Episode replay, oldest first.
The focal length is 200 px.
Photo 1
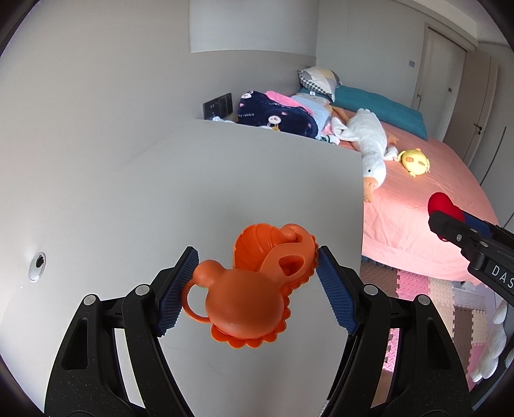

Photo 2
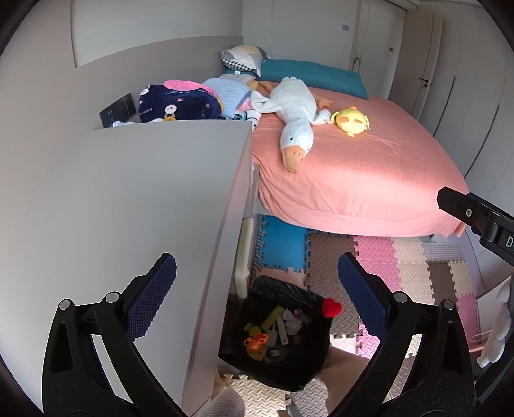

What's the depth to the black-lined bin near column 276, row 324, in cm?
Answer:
~73.3 centimeters
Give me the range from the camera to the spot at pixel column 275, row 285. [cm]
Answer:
~70.1 centimeters
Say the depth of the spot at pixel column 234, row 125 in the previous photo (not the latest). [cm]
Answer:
~52.1 centimeters
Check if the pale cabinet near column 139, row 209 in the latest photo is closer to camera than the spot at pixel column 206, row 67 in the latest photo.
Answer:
Yep
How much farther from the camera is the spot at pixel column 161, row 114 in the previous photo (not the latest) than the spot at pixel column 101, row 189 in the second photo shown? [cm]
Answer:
18.5 centimeters
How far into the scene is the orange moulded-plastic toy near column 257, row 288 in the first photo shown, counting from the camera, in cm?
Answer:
~8.2 centimeters
